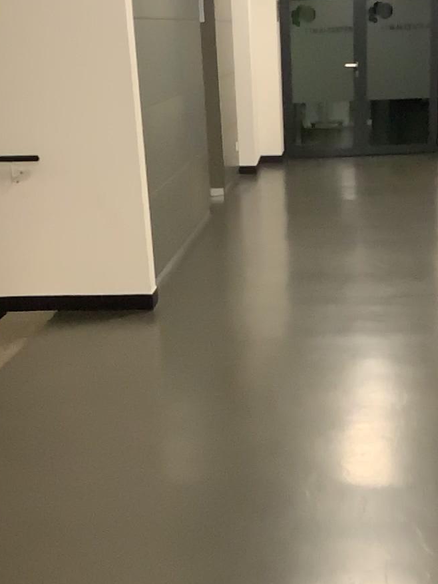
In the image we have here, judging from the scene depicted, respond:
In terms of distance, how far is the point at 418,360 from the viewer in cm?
490

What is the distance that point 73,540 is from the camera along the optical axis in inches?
130

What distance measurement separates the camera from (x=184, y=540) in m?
3.26

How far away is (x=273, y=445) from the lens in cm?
399

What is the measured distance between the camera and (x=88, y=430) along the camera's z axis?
4.25 metres

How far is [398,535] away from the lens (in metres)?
3.21
